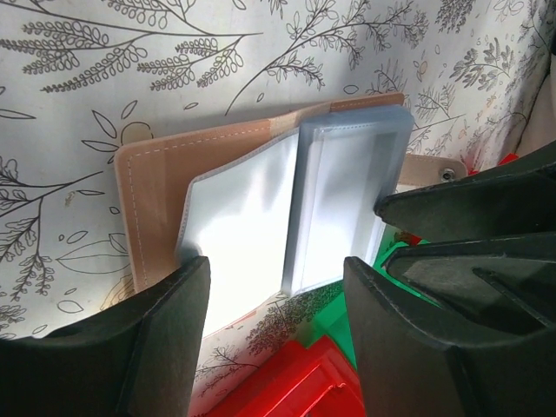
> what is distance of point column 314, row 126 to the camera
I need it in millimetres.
155 mm
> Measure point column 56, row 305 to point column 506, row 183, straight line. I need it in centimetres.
19.6 cm
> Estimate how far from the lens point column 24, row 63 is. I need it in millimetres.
92 mm
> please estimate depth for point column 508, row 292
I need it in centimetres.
15.0 cm
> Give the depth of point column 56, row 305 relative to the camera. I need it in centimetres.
12.8 cm
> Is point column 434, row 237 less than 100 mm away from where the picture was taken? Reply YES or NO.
NO
